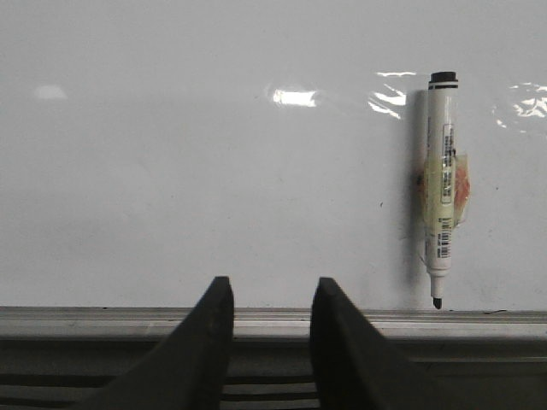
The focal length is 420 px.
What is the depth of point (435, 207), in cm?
24.3
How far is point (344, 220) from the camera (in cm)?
26.6
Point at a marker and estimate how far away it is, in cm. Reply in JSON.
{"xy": [439, 174], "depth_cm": 24.0}
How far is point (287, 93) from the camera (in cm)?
24.9
